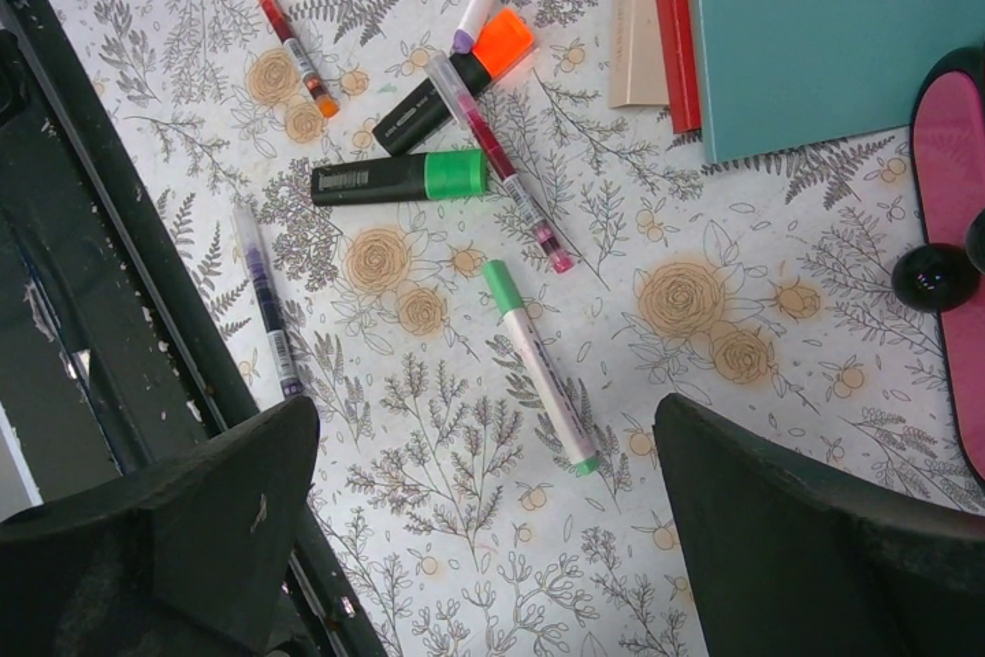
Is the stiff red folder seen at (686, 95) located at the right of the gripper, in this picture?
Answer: yes
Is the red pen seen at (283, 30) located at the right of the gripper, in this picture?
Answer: no
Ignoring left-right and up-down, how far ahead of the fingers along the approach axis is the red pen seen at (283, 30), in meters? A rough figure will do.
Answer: 0.31
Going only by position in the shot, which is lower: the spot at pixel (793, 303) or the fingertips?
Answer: the fingertips
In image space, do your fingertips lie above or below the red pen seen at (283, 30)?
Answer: below
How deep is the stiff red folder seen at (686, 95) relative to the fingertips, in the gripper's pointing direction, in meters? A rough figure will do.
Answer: 0.20
